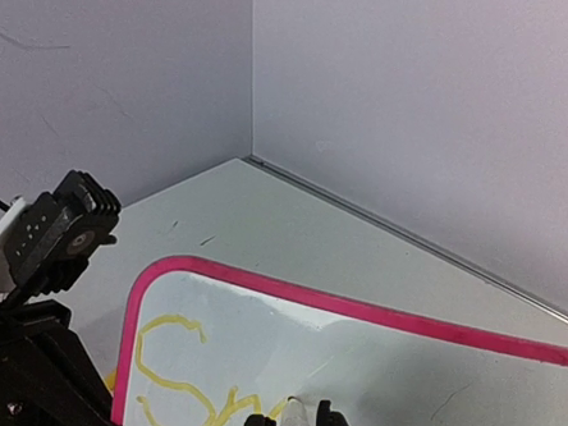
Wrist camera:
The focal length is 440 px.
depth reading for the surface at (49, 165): 0.562 m
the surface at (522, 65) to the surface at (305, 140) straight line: 0.395 m
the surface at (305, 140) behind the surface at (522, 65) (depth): 0.313 m
